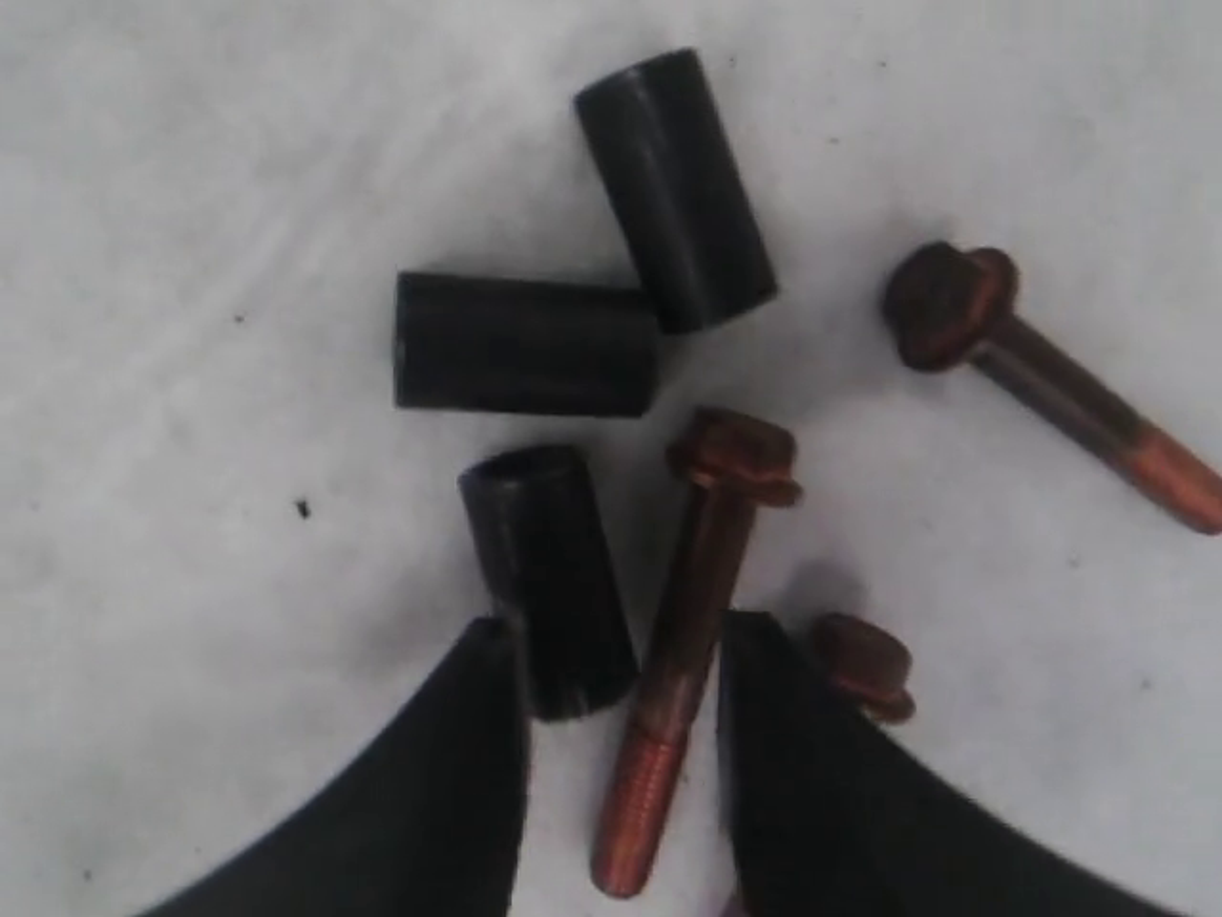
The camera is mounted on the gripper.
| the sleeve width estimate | 0.7 inches |
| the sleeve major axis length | 1.5 inches |
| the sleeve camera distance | 5.0 inches |
